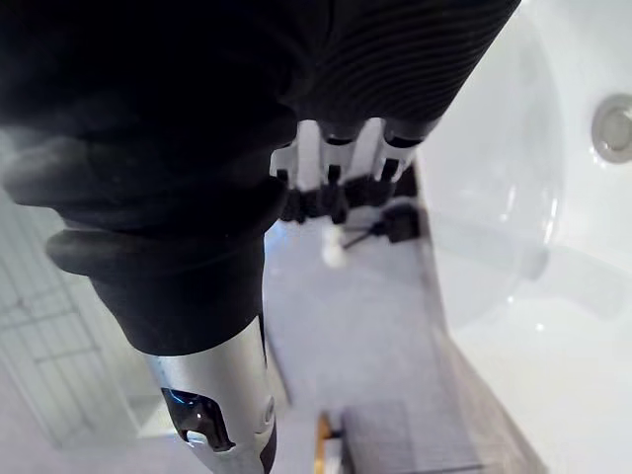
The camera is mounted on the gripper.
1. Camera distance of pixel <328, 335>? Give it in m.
0.560 m, roughly.
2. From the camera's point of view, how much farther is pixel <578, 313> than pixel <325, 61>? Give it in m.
0.221 m more distance.
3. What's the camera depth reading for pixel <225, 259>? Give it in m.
Around 0.061 m.
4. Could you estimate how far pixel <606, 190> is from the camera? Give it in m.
Looks like 0.246 m.
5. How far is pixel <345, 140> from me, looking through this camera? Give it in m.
I'd say 0.124 m.
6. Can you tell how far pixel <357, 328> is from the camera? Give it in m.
Around 0.548 m.
